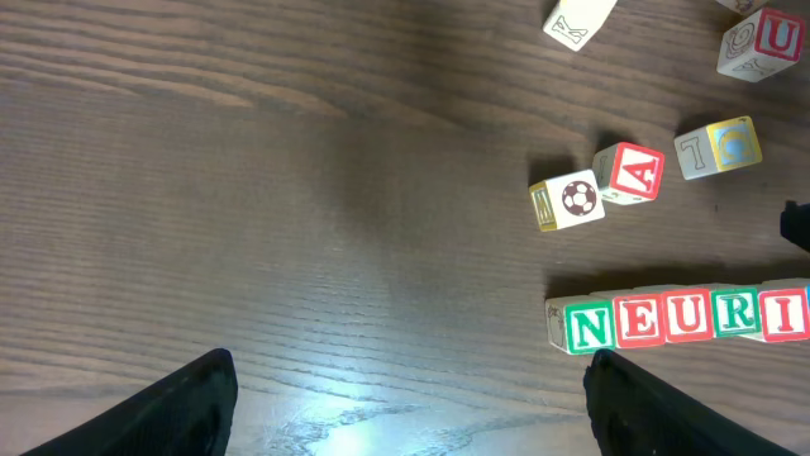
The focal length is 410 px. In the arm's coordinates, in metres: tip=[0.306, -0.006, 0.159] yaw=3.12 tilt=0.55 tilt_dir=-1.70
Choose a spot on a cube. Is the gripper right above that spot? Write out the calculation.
Cube: pixel (718, 147)
Where the gripper would land: (388, 304)
Error right in the image ~ 0.198 m
Error up in the image ~ 0.099 m
Image right, in the arm's axes = (cos(yaw), sin(yaw)) = (cos(3.12), sin(3.12)) = (-1.000, 0.022)
Image up, in the arm's axes = (-sin(yaw), cos(yaw)) = (-0.022, -1.000)
Move = error right * image right + error up * image up = 0.198 * (-1.000, 0.022) + 0.099 * (-0.022, -1.000) = (-0.200, -0.095) m
New position = tip + move = (0.306, -0.006) + (-0.200, -0.095) = (0.106, -0.101) m
Distance to move = sqrt((-0.200)**2 + (-0.095)**2) = 0.221 m
Lined up (within 0.02 m)? 0.221 >= 0.02, so no
